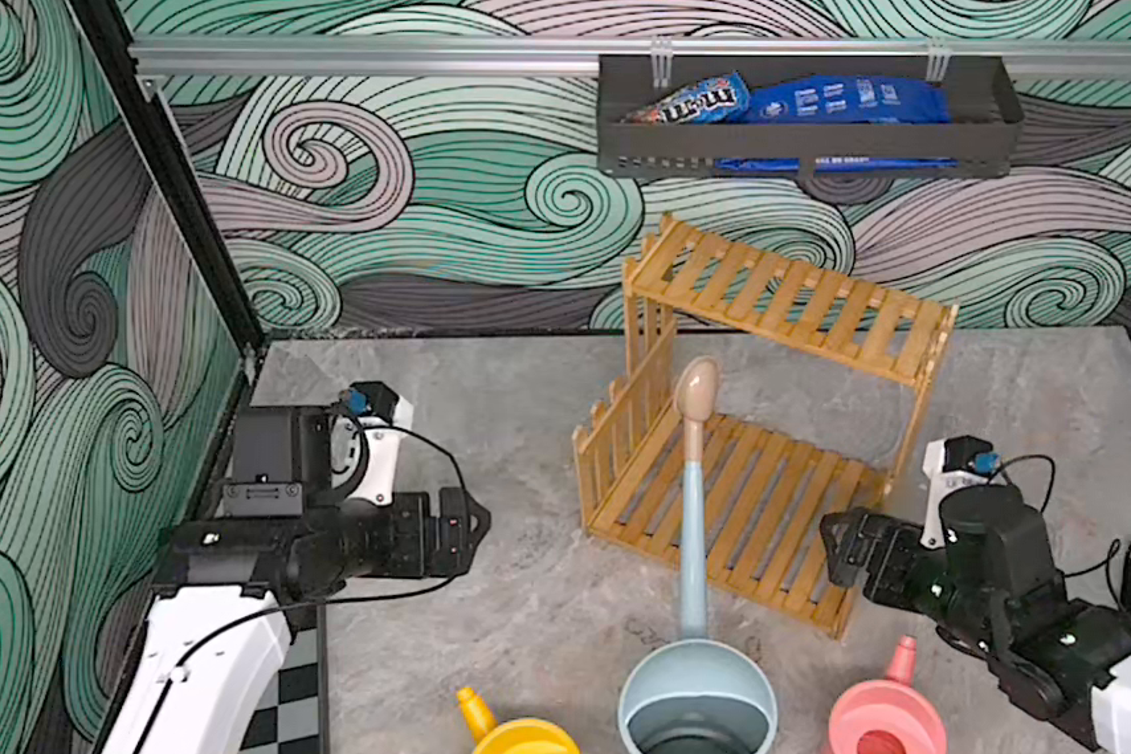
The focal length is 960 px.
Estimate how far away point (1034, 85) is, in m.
1.022
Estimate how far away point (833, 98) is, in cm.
93.8
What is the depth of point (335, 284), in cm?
122.7
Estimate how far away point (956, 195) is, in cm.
112.6
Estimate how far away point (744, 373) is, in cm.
120.5
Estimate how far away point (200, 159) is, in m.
1.082
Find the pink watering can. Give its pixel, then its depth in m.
(881, 746), 0.795 m
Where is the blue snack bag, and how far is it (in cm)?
(803, 97), 94.3 cm
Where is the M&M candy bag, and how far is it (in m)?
(722, 100), 0.934 m
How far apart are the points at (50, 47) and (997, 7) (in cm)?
89.9
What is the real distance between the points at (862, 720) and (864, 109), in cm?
56.5
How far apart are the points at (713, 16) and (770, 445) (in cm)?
46.1
